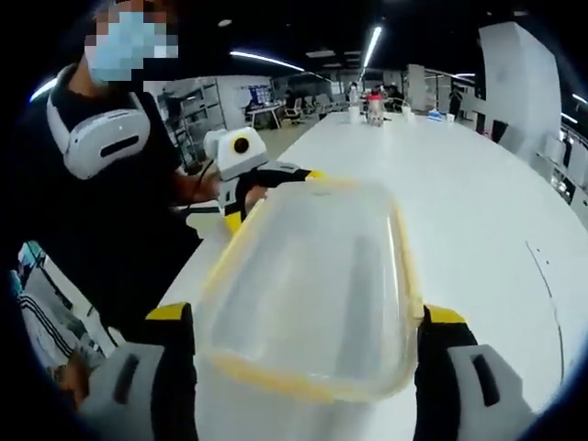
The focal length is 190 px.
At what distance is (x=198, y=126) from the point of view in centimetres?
349.8

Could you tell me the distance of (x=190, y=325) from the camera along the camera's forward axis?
0.080 meters

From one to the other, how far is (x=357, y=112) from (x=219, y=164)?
109.7cm

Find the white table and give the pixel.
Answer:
(487, 193)

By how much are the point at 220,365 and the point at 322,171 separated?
417 millimetres

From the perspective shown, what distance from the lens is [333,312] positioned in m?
0.167

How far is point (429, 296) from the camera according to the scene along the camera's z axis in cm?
16.3

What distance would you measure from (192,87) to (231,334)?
4940 mm

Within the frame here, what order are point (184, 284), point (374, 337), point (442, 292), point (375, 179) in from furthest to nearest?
point (375, 179), point (184, 284), point (442, 292), point (374, 337)

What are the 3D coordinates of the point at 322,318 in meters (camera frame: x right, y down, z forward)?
(0.016, 0.088, 0.165)

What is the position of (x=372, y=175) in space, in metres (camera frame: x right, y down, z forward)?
(0.150, -0.107, 0.398)

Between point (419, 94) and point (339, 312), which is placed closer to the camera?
point (339, 312)

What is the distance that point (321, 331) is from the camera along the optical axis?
15.5cm

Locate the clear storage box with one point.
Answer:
[312, 285]

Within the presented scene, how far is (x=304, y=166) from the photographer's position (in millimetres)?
479

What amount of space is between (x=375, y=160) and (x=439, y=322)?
0.471 m

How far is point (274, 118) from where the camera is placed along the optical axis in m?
4.982

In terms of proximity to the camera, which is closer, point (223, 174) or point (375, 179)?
point (223, 174)

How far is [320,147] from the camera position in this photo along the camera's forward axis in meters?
0.611
